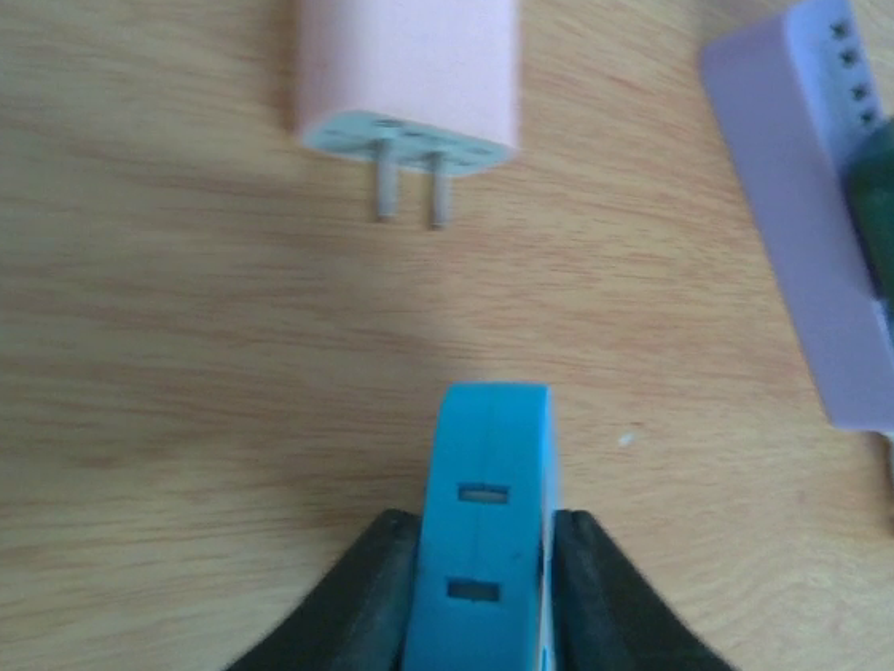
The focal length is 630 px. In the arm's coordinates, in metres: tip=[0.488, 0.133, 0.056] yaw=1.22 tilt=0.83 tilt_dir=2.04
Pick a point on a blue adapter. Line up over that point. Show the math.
Blue adapter: at (486, 534)
Spot straight below the gripper: (486, 543)
Error right in the image ~ -0.008 m
Error up in the image ~ 0.004 m
Image right, in the arm's axes = (cos(yaw), sin(yaw)) = (cos(1.22), sin(1.22)) = (0.344, 0.939)
Image up, in the arm's axes = (-sin(yaw), cos(yaw)) = (-0.939, 0.344)
Move = error right * image right + error up * image up = -0.008 * (0.344, 0.939) + 0.004 * (-0.939, 0.344) = (-0.007, -0.006) m
Target = tip + move = (0.488, 0.133) + (-0.007, -0.006) = (0.481, 0.127) m
Distance to move = sqrt((-0.007)**2 + (-0.006)**2) = 0.009 m
Lined up to begin with (within 0.02 m)? 0.009 < 0.02, so yes
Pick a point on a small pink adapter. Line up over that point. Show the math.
Small pink adapter: at (410, 47)
Spot straight below the gripper: (486, 543)
Error right in the image ~ -0.008 m
Error up in the image ~ 0.086 m
Image right, in the arm's axes = (cos(yaw), sin(yaw)) = (cos(1.22), sin(1.22)) = (0.344, 0.939)
Image up, in the arm's axes = (-sin(yaw), cos(yaw)) = (-0.939, 0.344)
Move = error right * image right + error up * image up = -0.008 * (0.344, 0.939) + 0.086 * (-0.939, 0.344) = (-0.084, 0.022) m
Target = tip + move = (0.488, 0.133) + (-0.084, 0.022) = (0.404, 0.155) m
Distance to move = sqrt((-0.084)**2 + 0.022**2) = 0.087 m
Lined up to begin with (within 0.02 m)? 0.087 >= 0.02, so no
